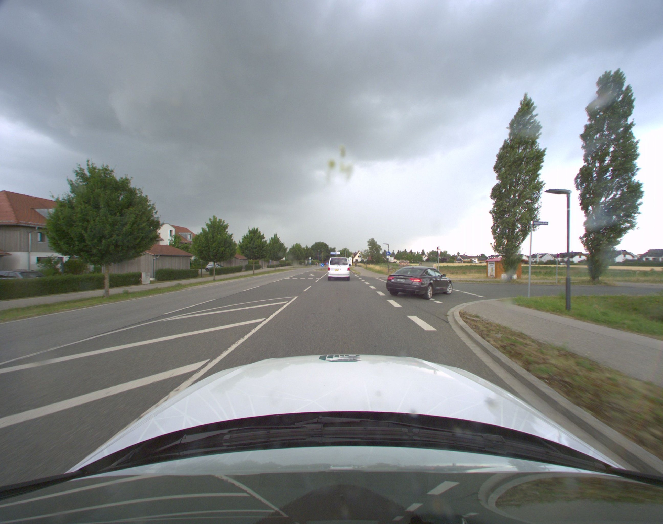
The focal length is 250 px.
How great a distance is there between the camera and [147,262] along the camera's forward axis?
2677 cm

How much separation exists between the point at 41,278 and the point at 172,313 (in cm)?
1680

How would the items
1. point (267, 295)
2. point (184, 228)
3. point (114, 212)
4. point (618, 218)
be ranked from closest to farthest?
point (267, 295) → point (114, 212) → point (618, 218) → point (184, 228)

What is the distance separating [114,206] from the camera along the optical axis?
1339cm

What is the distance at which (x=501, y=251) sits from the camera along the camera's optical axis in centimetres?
2134

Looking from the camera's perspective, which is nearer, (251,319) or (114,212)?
(251,319)

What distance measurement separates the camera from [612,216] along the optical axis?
19.3 m

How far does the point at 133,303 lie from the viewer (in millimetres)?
9718

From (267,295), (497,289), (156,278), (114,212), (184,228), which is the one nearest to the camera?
(267,295)

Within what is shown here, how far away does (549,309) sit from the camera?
852 centimetres

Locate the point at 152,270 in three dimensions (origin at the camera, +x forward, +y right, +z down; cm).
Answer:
(2666, -1979, 109)

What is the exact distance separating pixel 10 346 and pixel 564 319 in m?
13.0

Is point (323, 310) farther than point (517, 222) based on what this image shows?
No

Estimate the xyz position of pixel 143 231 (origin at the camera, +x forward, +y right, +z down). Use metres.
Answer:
(14.26, -11.06, -1.66)

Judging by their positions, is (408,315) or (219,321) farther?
(408,315)

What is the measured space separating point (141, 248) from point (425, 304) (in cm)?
1579

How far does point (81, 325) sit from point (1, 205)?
39483 mm

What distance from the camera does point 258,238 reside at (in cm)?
3769

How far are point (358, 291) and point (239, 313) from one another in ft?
22.2

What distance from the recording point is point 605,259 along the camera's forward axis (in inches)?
807

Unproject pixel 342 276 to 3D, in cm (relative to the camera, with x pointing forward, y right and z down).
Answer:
(1998, 52, 130)

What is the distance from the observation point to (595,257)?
20753 mm

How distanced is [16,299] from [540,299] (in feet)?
91.8
